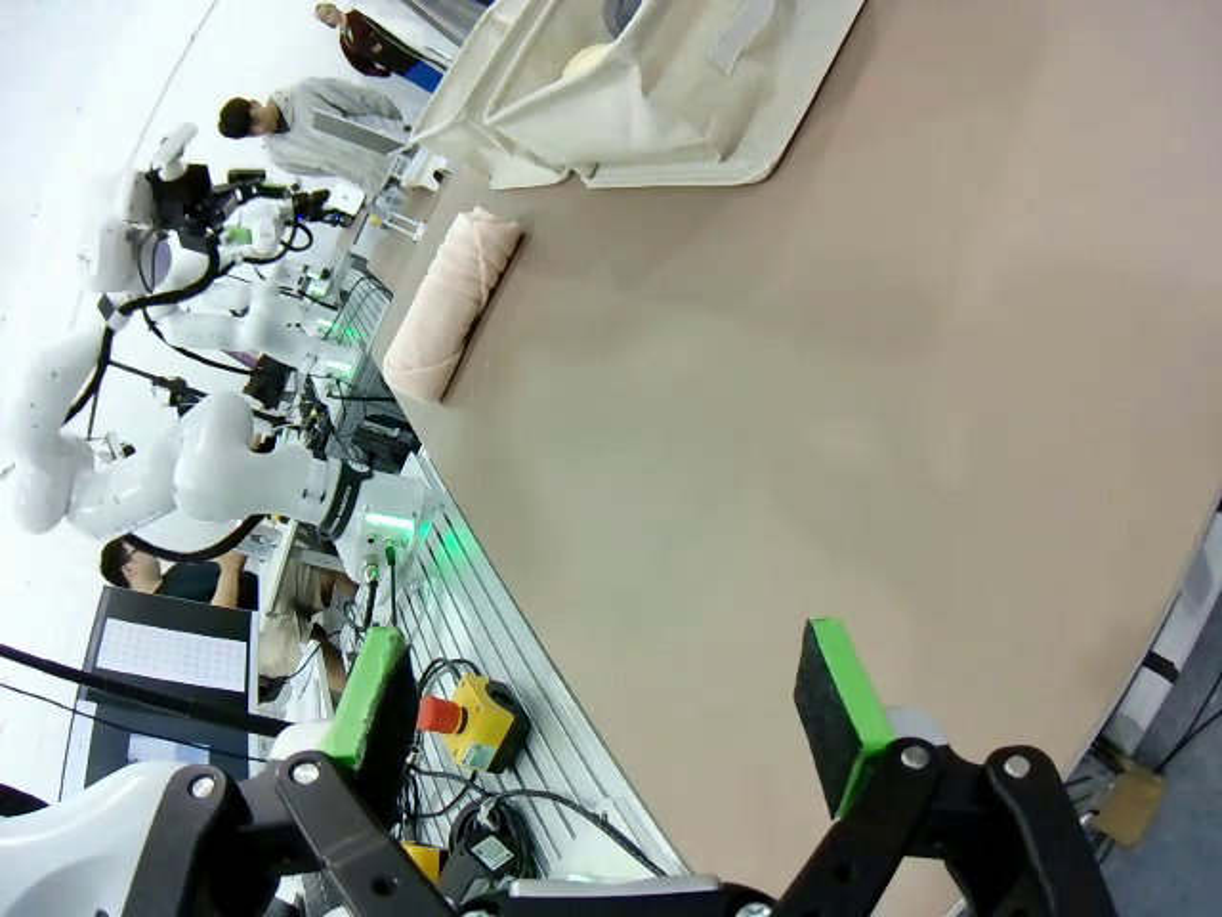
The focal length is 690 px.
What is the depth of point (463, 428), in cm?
66.3
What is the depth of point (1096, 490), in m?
0.20
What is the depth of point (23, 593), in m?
3.09
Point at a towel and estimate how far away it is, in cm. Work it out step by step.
Pixel: (422, 358)
Edges: (405, 393), (492, 215)
Size in the image = sqrt((492 - 405)**2 + (393 - 215)**2) = 198 px
Actual size ~ 21.3 cm
Depth = focal length * actual size / size in the image = 690 * 21.3 / 198 = 74.2 cm
